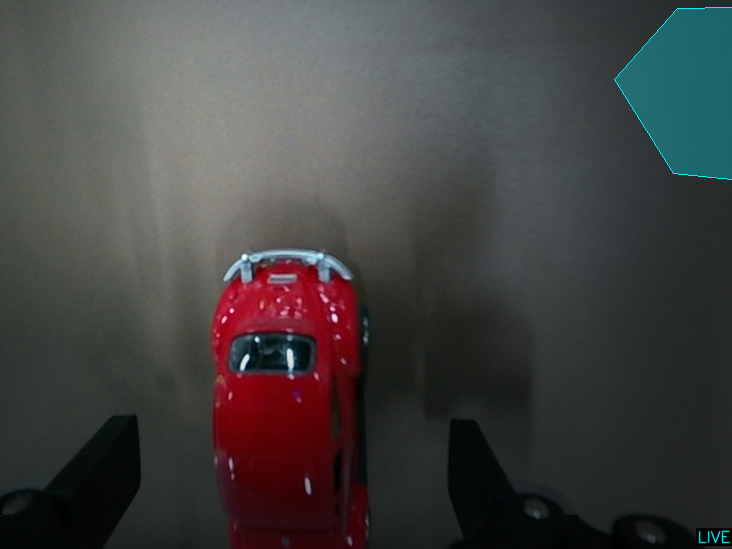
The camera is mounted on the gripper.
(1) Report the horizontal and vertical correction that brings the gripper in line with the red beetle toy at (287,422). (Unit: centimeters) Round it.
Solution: left by 0; up by 2
